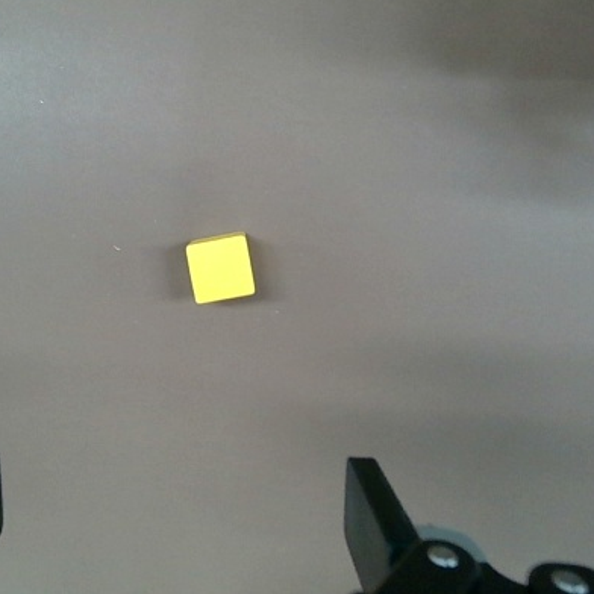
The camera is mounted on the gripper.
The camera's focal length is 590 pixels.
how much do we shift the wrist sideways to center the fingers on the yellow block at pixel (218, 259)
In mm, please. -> right by 15 millimeters
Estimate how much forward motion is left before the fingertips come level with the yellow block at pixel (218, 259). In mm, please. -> 318 millimeters
